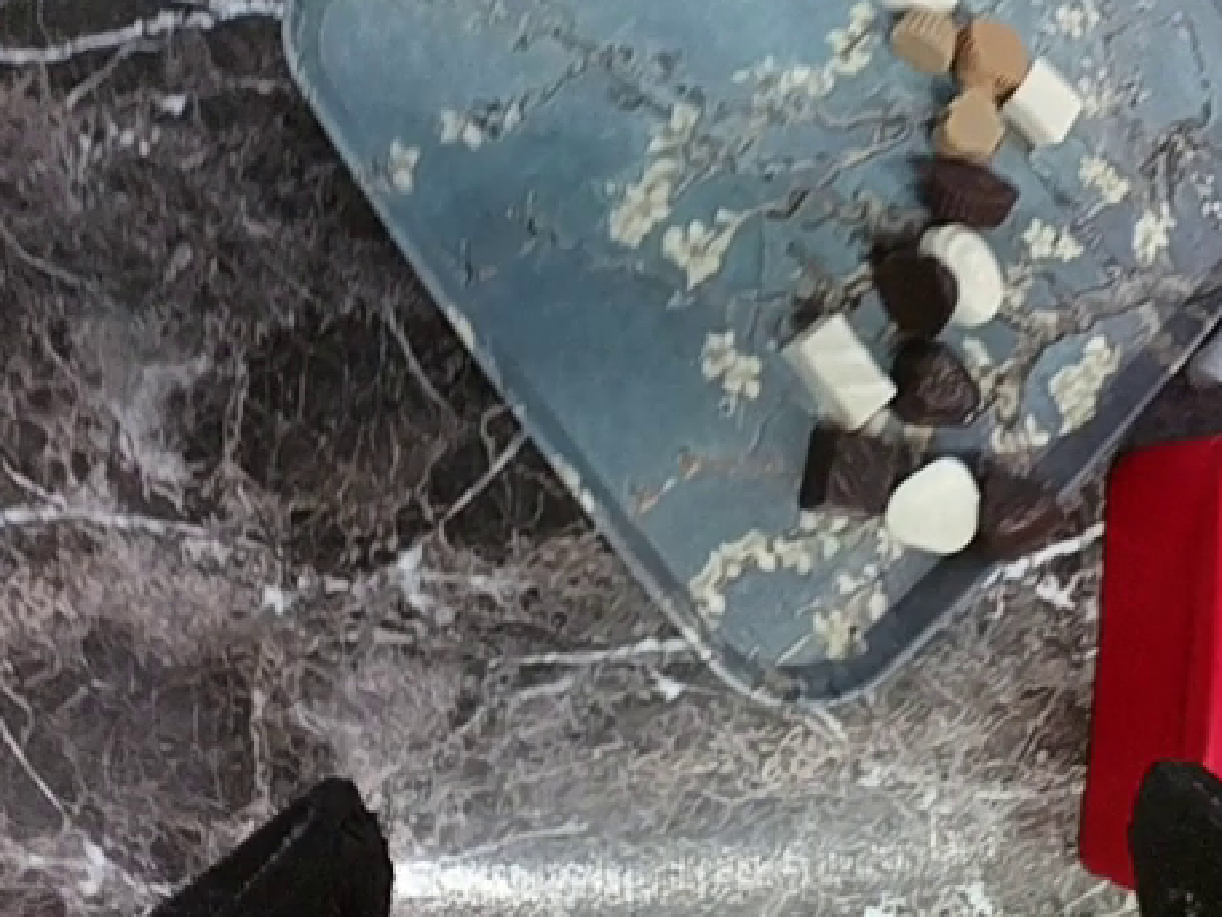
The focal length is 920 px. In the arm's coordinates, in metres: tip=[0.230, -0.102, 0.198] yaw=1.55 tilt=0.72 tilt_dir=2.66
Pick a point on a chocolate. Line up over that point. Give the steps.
Chocolate: at (934, 386)
Spot straight below the gripper: (533, 651)
Error right in the picture ≈ 0.127 m
Error up in the picture ≈ 0.084 m
Picture right, in the arm's axes = (cos(yaw), sin(yaw)) = (cos(1.55), sin(1.55)) = (0.021, 1.000)
Picture up, in the arm's axes = (-sin(yaw), cos(yaw)) = (-1.000, 0.021)
Move = error right × picture right + error up × picture up = 0.127 × (0.021, 1.000) + 0.084 × (-1.000, 0.021) = (-0.081, 0.129) m
New position = tip + move = (0.230, -0.102) + (-0.081, 0.129) = (0.149, 0.027) m
Distance to move = √((-0.081)² + 0.129²) = 0.152 m
Lined up before the move (within 0.02 m)? 0.152 ≥ 0.02, so no
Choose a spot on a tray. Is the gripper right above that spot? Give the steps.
Tray: at (637, 137)
Spot straight below the gripper: (533, 651)
Error right in the picture ≈ 0.029 m
Error up in the picture ≈ 0.167 m
Picture right, in the arm's axes = (cos(yaw), sin(yaw)) = (cos(1.55), sin(1.55)) = (0.021, 1.000)
Picture up, in the arm's axes = (-sin(yaw), cos(yaw)) = (-1.000, 0.021)
Move = error right × picture right + error up × picture up = 0.029 × (0.021, 1.000) + 0.167 × (-1.000, 0.021) = (-0.166, 0.033) m
New position = tip + move = (0.230, -0.102) + (-0.166, 0.033) = (0.064, -0.069) m
Distance to move = √((-0.166)² + 0.033²) = 0.169 m
Lined up (within 0.02 m)? 0.169 ≥ 0.02, so no
